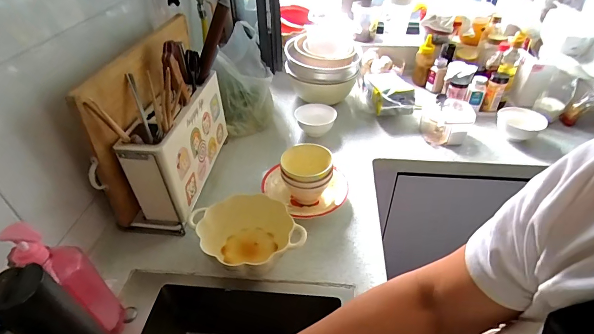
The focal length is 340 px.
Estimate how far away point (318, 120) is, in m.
1.024
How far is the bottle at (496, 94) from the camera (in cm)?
109.0
